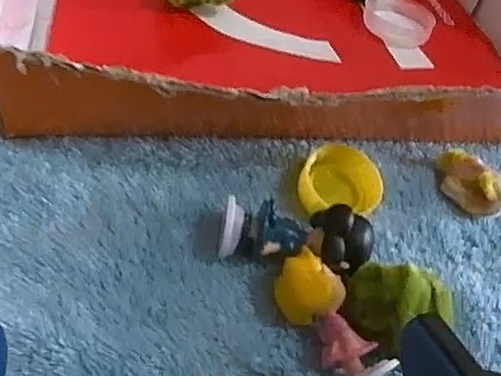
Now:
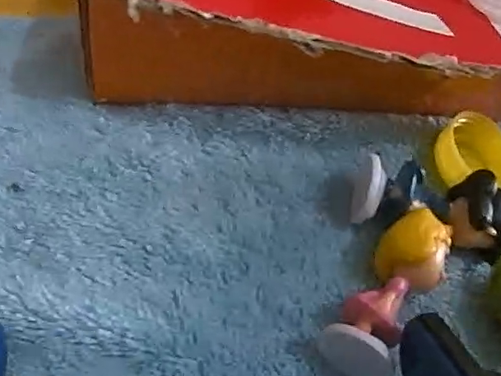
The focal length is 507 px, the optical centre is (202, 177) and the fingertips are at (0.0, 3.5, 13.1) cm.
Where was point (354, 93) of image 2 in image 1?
[227, 122]
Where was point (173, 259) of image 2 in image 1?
[60, 269]
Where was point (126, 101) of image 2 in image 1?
[30, 135]
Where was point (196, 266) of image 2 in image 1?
[78, 275]
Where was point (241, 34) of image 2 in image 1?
[107, 81]
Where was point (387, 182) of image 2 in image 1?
[245, 217]
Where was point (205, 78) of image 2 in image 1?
[91, 115]
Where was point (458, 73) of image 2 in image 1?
[305, 105]
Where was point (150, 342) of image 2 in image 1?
[38, 333]
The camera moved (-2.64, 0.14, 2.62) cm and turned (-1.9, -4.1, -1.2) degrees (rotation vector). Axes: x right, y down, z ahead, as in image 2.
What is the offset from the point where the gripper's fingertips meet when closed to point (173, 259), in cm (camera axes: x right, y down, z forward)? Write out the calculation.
Match in image 1: (60, 269)
Lens distortion: too large to triangulate
Depth ≈ 13.1 cm
Right of the camera = (x - centre x) · depth / focal length = (173 - 202) · 13.1 / 507 = -0.7 cm
Down from the camera = (y - centre y) · depth / focal length = (259 - 177) · 13.1 / 507 = 2.1 cm
Offset = (right, down, depth) - fingertips = (-0.7, 2.1, 13.1) - (0.0, 3.5, 13.1) = (-0.7, -1.4, 0.0) cm
Between the fingers? maybe
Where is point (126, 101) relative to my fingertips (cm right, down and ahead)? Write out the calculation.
Match in image 1: (30, 135)
Lens distortion: too large to triangulate
Depth ≈ 15.9 cm
Right of the camera = (x - centre x) · depth / focal length = (126 - 202) · 15.9 / 507 = -2.4 cm
Down from the camera = (y - centre y) · depth / focal length = (101 - 177) · 15.9 / 507 = -2.4 cm
Offset = (right, down, depth) - fingertips = (-2.4, -2.4, 15.9) - (0.0, 3.5, 13.1) = (-2.4, -5.9, 2.8) cm
Between the fingers? no
